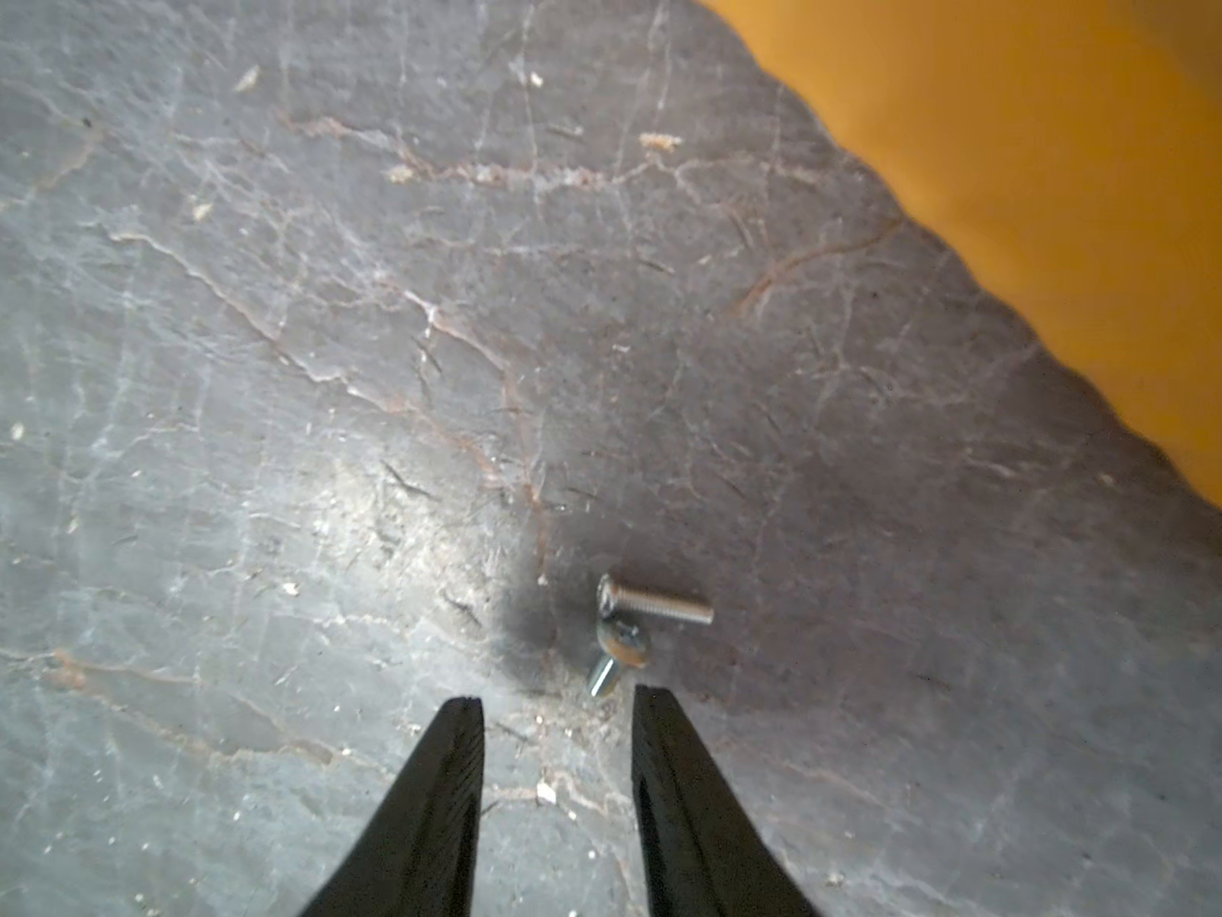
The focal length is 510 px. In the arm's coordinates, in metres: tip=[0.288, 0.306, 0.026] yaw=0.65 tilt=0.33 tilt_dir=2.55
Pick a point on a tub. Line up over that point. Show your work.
Tub: pixel (1107, 238)
Where the gripper would land: (570, 683)
Error right in the picture ≈ 0.088 m
Error up in the picture ≈ 0.083 m
Picture right, in the arm's axes = (cos(yaw), sin(yaw)) = (cos(0.65), sin(0.65)) = (0.796, 0.605)
Picture up, in the arm's axes = (-sin(yaw), cos(yaw)) = (-0.605, 0.796)
Move = error right × picture right + error up × picture up = 0.088 × (0.796, 0.605) + 0.083 × (-0.605, 0.796) = (0.020, 0.119) m
Goal = tip + move = (0.288, 0.306) + (0.020, 0.119) = (0.308, 0.425) m
Distance to move = √(0.020² + 0.119²) = 0.121 m
Lined up before moving (within 0.02 m)? 0.121 ≥ 0.02, so no
